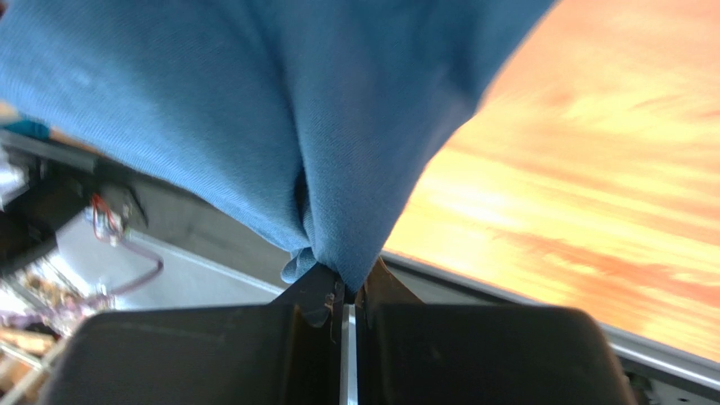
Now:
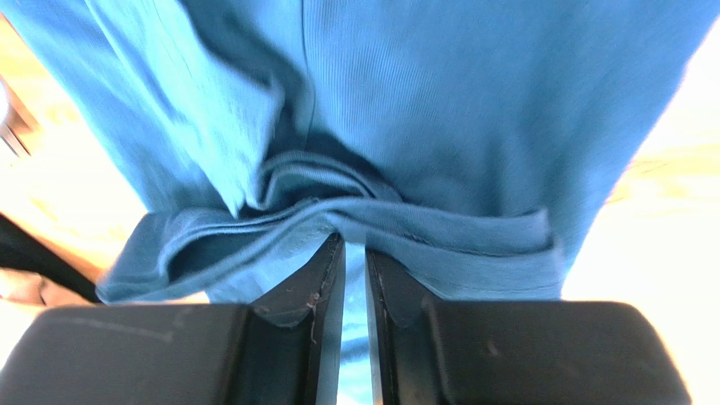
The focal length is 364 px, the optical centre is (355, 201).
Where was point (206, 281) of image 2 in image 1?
out of view
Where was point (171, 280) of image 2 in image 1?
out of view
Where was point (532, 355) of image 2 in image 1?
on the gripper
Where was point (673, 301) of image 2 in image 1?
out of view
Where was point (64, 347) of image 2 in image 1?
on the gripper
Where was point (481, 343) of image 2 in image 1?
on the gripper
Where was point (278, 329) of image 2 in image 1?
on the gripper
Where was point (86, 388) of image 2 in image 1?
on the gripper
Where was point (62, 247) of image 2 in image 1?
out of view
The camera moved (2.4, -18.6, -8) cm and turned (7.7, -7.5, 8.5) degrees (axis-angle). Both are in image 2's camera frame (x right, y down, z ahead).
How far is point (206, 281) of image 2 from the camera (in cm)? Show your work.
In image 1: out of view, so can't triangulate
Depth ≈ 16.2 cm
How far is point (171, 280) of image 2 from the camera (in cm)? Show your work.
In image 1: out of view, so can't triangulate
Depth ≈ 16.3 cm
